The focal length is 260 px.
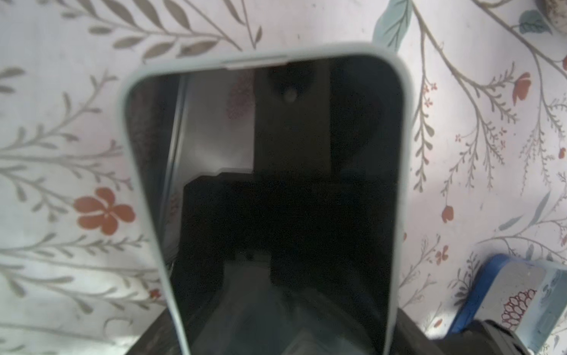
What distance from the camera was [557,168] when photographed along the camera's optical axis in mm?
167

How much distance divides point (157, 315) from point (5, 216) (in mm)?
50

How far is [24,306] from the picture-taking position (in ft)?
0.246

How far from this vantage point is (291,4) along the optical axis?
7.9 cm

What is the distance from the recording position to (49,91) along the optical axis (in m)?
0.064

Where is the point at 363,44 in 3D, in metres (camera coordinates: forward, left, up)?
(0.091, -0.028, 0.044)

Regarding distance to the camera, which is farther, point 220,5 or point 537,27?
point 537,27

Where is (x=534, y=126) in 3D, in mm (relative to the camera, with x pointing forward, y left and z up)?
(144, -143, 27)

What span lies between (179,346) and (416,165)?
0.388ft

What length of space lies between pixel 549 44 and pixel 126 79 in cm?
19.0

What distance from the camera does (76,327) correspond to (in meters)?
0.081

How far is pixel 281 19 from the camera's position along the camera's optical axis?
7.9 centimetres

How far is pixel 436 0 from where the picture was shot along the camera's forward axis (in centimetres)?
9.7

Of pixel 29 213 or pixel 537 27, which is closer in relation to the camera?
pixel 29 213

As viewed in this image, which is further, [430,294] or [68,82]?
[430,294]

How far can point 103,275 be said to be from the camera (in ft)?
0.261

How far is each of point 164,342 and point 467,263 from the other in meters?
0.168
